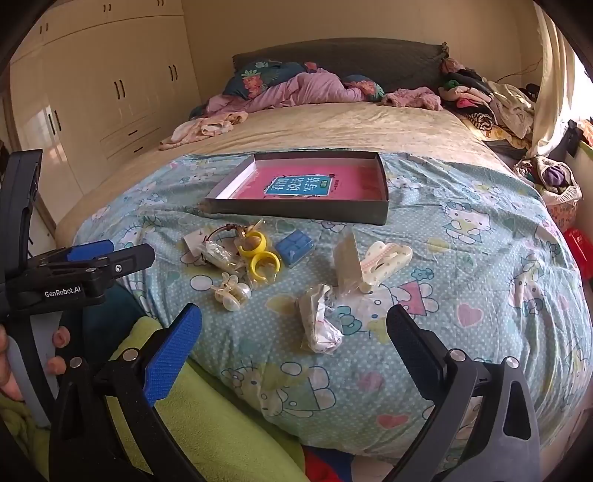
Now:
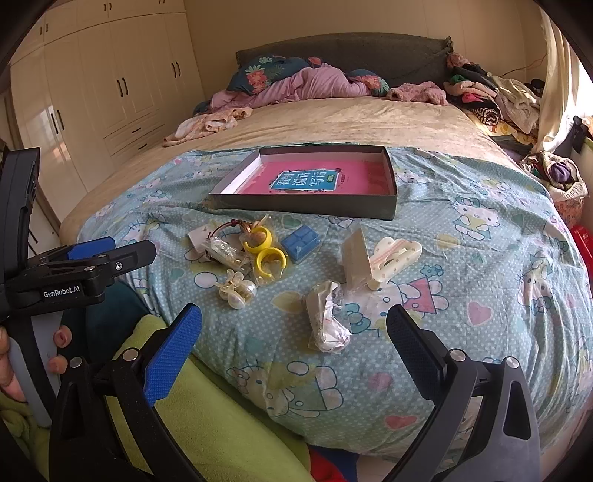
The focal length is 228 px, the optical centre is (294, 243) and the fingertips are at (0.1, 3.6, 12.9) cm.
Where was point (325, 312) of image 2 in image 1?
[317, 314]
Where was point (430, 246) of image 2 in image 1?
[421, 250]
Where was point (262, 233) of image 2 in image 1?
[257, 237]
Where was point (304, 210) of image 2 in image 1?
[297, 215]
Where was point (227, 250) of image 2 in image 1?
[222, 253]
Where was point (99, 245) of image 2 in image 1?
[99, 247]
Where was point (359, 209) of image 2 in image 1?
[351, 214]
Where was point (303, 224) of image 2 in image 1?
[296, 229]
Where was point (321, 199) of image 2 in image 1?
[315, 204]
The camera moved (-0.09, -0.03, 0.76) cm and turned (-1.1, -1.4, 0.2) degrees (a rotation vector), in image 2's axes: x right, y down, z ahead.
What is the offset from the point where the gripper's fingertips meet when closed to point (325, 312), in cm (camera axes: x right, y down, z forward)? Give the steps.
In image 1: (317, 314)
Lens distortion: small
Without the rotation = (317, 314) rotated by (1.1, 1.4, -0.2) degrees = (323, 309)
Disparity in y = 309 - 312 = -3 px, too small to triangulate
Depth by eye ≈ 20.5 cm
Right of the camera ≈ 2.9 cm
Down from the camera ≈ 6.4 cm
From the fingertips = (right, down, depth) - fingertips = (2.9, 6.4, 20.5) - (0.1, 3.6, 12.9) = (2.8, 2.8, 7.6) cm
Between the fingers? no
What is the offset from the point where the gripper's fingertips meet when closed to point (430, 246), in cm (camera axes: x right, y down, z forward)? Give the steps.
In image 1: (421, 250)
Lens distortion: too large to triangulate
Depth by eye ≈ 25.9 cm
Right of the camera ≈ 17.7 cm
Down from the camera ≈ 0.4 cm
From the fingertips = (right, down, depth) - fingertips = (17.7, 0.4, 25.9) - (0.1, 3.6, 12.9) = (17.6, -3.2, 13.0) cm
Between the fingers? no
